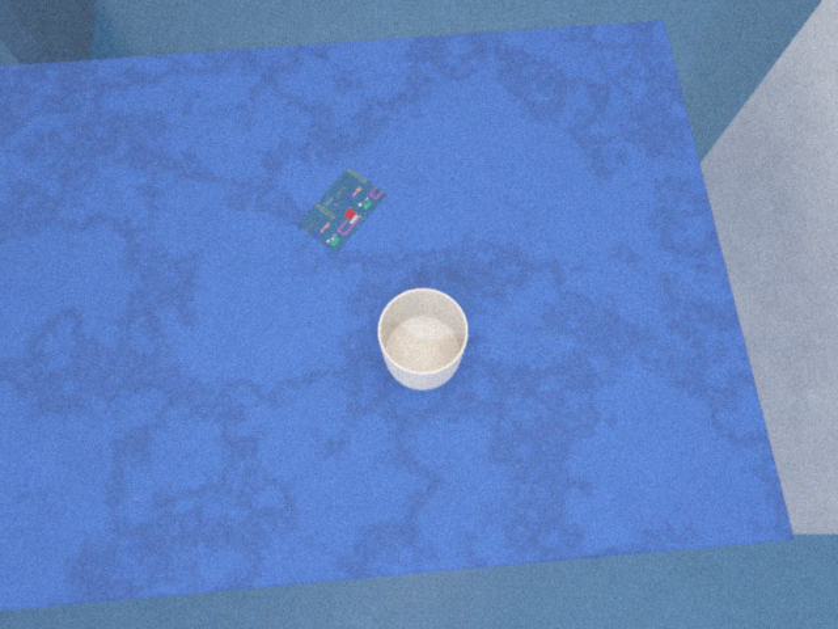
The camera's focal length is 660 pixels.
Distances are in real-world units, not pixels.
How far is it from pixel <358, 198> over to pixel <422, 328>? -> 16.1cm
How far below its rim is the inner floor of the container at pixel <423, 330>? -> 6.9cm
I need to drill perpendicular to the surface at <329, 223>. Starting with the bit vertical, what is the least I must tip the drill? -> 0 degrees
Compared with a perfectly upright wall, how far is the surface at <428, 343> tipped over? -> 90 degrees
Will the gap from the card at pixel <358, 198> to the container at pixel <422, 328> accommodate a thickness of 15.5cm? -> No
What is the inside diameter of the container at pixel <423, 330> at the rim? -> 7.5cm
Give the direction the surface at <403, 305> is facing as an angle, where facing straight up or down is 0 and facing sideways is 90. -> 89 degrees
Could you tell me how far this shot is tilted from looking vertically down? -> 19 degrees
